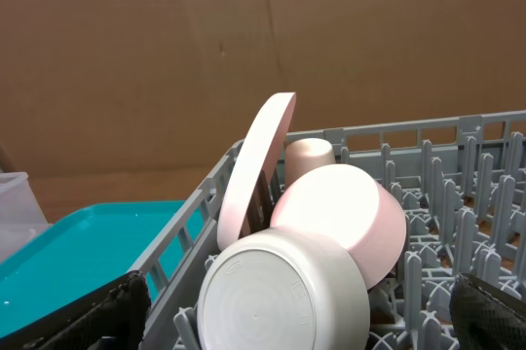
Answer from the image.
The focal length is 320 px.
- Lateral offset direction of the cream cup relative to the TCP: left or right? Tell me briefly.
- Looks like right.
- How far is the cream cup from me, looking through this camera? Answer in a sentence.
- That's 355 millimeters.
